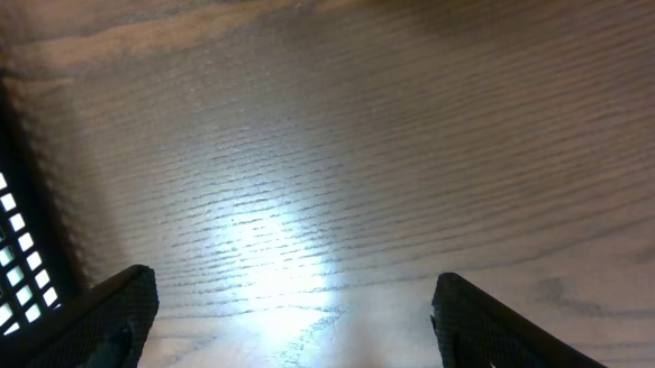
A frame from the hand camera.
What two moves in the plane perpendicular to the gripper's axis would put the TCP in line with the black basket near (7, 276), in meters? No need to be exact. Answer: left by 0.15 and down by 0.06
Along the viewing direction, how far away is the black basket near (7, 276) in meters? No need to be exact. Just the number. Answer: 0.19
